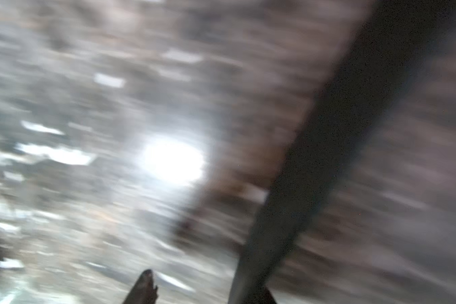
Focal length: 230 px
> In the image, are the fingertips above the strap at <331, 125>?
No.
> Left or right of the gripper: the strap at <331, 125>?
Looks like right.
